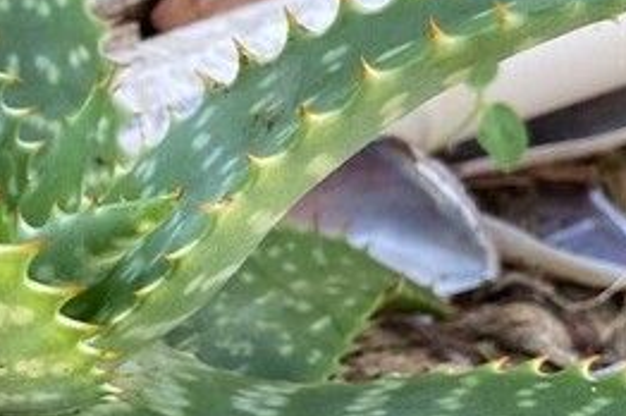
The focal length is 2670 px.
<question>Looking at the picture, what's the actual width of the white shell at (404, 216)?</question>
<answer>2.9cm</answer>
<question>Depth reading at the white shell at (404, 216)?</question>
<answer>68.9cm</answer>
